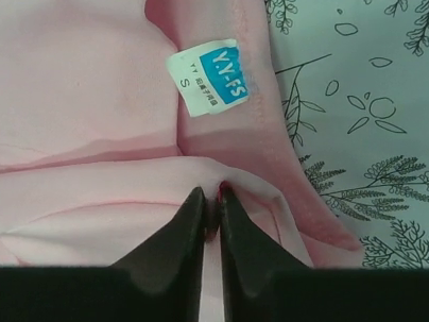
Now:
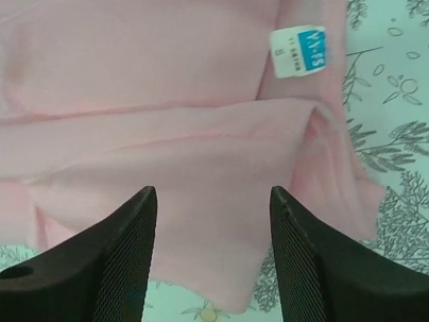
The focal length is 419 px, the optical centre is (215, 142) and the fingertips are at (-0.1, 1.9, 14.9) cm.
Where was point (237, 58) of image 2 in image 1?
[142, 94]
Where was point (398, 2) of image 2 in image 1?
out of view
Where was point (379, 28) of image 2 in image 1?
[321, 26]
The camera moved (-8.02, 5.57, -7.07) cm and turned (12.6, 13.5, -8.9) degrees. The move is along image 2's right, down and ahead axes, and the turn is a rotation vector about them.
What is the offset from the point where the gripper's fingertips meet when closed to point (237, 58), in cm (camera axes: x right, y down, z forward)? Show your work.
Match in image 1: (142, 94)
Lens distortion: small
Corrected for the turn = (142, 94) rotated by (-12.6, -13.5, 8.9) degrees = (36, 167)
Shift in x = 36 - 237 = -201 px
Pixels from centre = 36 - 215 = -179 px
Depth = (focal length * move right - pixels from centre * move ahead) / shift = (419 * (-8.02) - (-179) * (-7.07)) / (-201) = (-3360.38 - 1265.53) / (-201) = -4625.91 / (-201) = 23.0 cm
Right of the camera = (x - centre x) * depth / focal length = (237 - 215) * 23.0 / 419 = 1.2 cm
Down from the camera = (y - centre y) * depth / focal length = (58 - 142) * 23.0 / 419 = -4.6 cm
From the fingertips = (right, down, depth) - fingertips = (1.2, -4.6, 23.0) - (-0.1, 1.9, 14.9) = (1.3, -6.5, 8.1) cm
Between the fingers? no
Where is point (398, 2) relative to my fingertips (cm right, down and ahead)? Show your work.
Match in image 1: out of view, so can't triangulate
Depth ~ 20.9 cm
Right of the camera = (x - centre x) * depth / focal length = (398 - 215) * 20.9 / 419 = 9.1 cm
Down from the camera = (y - centre y) * depth / focal length = (2 - 142) * 20.9 / 419 = -7.0 cm
From the fingertips = (right, down, depth) - fingertips = (9.1, -7.0, 20.9) - (-0.1, 1.9, 14.9) = (9.2, -8.9, 6.0) cm
Between the fingers? no
